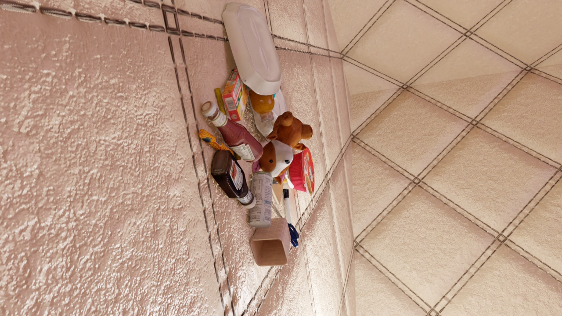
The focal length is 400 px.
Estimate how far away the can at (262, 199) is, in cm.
109.4
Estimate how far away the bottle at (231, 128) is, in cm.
93.8
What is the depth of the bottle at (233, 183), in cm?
96.2
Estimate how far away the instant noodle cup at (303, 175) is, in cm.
154.8
